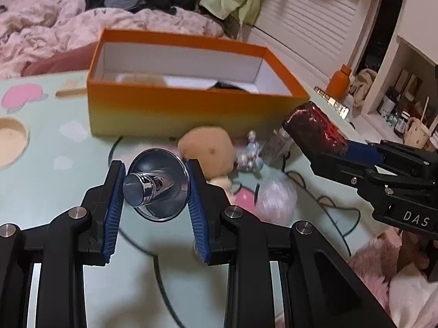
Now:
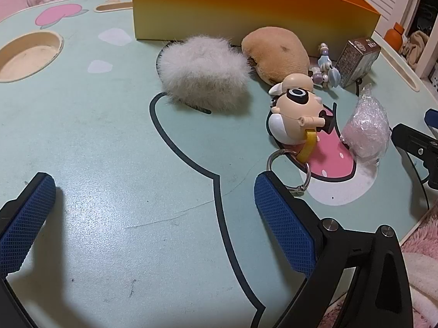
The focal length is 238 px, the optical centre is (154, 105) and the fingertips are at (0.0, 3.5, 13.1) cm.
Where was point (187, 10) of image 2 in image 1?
[133, 116]
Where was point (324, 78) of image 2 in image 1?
[249, 165]
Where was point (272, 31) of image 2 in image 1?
[204, 134]
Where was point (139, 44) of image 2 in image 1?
[94, 140]
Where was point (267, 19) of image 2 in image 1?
[203, 118]
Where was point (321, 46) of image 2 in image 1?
[249, 135]
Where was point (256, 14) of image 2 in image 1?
[193, 115]
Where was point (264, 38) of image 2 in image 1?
[196, 142]
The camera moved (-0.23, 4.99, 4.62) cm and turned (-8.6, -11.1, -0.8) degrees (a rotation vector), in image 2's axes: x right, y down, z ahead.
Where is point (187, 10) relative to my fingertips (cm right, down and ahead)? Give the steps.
Match in image 1: (133, 116)
Lens distortion: too large to triangulate
Estimated depth ~ 17.0 cm
Right of the camera ~ 2.5 cm
Down from the camera ~ -7.3 cm
From the fingertips = (right, down, depth) - fingertips = (2.5, -7.3, 17.0) - (0.0, 3.5, 13.1) = (2.5, -10.8, 3.9) cm
Is that point where the fingertips would close? no
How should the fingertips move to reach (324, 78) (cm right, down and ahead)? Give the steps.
Match in image 1: (249, 165)
Lens distortion: too large to triangulate
Estimated depth ~ 15.2 cm
Right of the camera ~ 13.4 cm
Down from the camera ~ -2.1 cm
From the fingertips = (right, down, depth) - fingertips = (13.4, -2.1, 15.2) - (0.0, 3.5, 13.1) = (13.4, -5.6, 2.1) cm
Is that point where the fingertips would close? no
